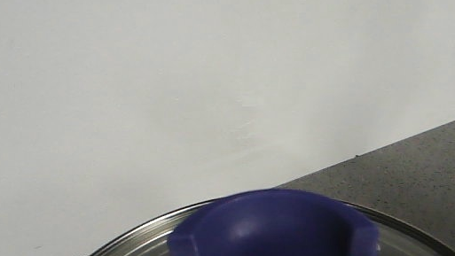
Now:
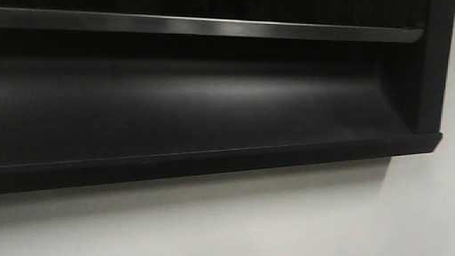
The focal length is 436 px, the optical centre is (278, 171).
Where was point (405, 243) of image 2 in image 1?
[365, 10]
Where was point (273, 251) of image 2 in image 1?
[160, 19]
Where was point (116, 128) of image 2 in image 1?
out of view
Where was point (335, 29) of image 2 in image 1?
out of view
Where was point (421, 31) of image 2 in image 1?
out of view
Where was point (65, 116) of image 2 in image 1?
out of view
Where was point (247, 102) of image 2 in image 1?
out of view
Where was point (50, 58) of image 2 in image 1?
out of view
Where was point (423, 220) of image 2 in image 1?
out of view
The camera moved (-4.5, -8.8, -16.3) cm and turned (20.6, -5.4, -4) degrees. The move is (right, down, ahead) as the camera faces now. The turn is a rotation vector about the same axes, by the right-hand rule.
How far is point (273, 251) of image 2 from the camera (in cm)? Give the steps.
Match in image 1: (160, 19)
Lens distortion: small
Without the rotation = (160, 19) rotated by (-20.6, 5.4, 4) degrees = (214, 177)
Disparity in y = 177 - 251 = -74 px
Pixels from centre = 177 - 171 = 6 px
Depth = (focal length * move down - pixels from centre * move ahead) / disparity = (436 * (-8.8) - 6 * (-16.3)) / (-74) = (-3836.8 - (-97.8)) / (-74) = -3739 / (-74) = 50.5 cm
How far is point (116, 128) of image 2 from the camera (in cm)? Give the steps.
Match in image 1: out of view, so can't triangulate
Estimated depth ≈ 35.8 cm
